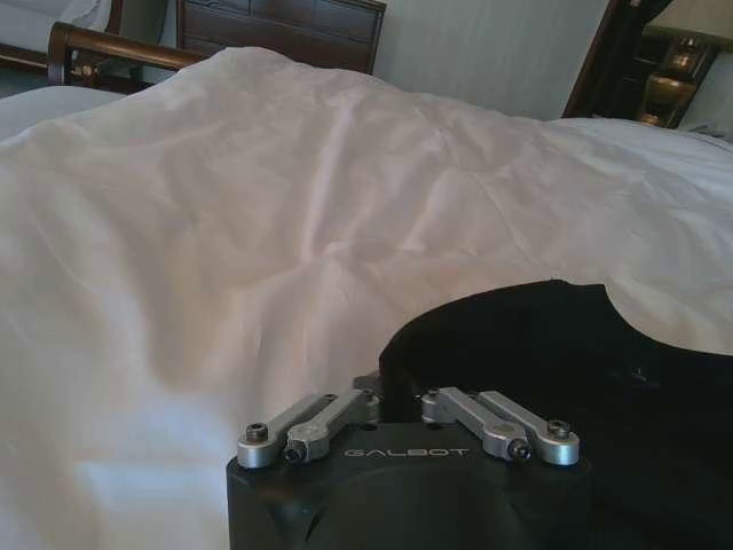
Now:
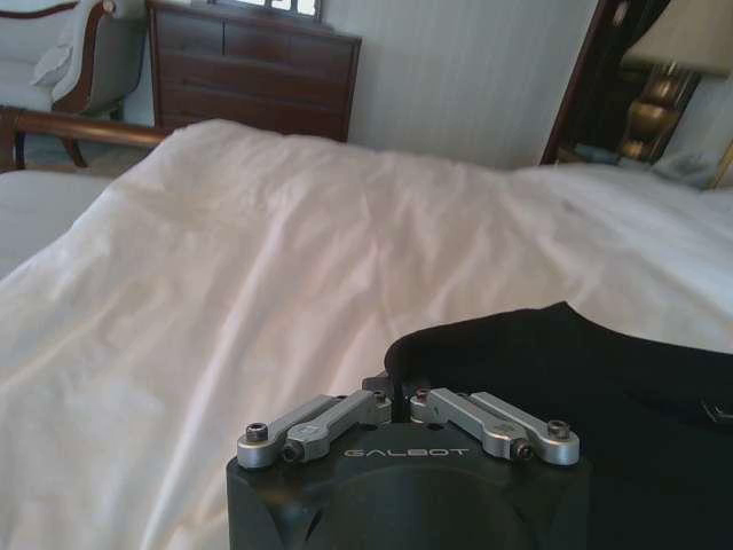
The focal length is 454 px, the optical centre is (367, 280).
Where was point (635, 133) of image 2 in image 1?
[651, 105]
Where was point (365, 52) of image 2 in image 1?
[387, 21]
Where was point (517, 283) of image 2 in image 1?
[567, 173]
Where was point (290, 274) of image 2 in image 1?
[367, 137]
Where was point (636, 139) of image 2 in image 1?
[651, 112]
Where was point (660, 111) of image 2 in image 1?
[677, 84]
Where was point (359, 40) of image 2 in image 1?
[382, 7]
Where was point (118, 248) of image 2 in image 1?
[211, 98]
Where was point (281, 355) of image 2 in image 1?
[378, 176]
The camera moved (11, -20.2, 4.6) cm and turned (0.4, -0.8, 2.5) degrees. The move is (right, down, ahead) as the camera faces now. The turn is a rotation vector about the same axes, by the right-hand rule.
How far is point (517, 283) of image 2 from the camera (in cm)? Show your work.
In image 1: (567, 173)
Lens distortion: small
Without the rotation = (567, 173) rotated by (-0.4, 0.8, -2.5) degrees = (569, 167)
Disparity in y = 167 - 283 = -116 px
Pixels from centre = 167 - 280 = -113 px
Depth = (focal length · move down - pixels from centre · move ahead) / disparity = (454 · (-20.2) - (-113) · 4.6) / (-116) = (-9170.8 - (-519.8)) / (-116) = -8651 / (-116) = 74.6 cm
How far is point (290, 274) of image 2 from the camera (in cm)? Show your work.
In image 1: (367, 137)
Lens distortion: small
Without the rotation = (367, 137) rotated by (-0.4, 0.8, -2.5) degrees = (367, 140)
Disparity in y = 140 - 274 = -134 px
Pixels from centre = 140 - 280 = -140 px
Depth = (focal length · move down - pixels from centre · move ahead) / disparity = (454 · (-20.2) - (-140) · 4.6) / (-134) = (-9170.8 - (-644)) / (-134) = -8526.8 / (-134) = 63.6 cm
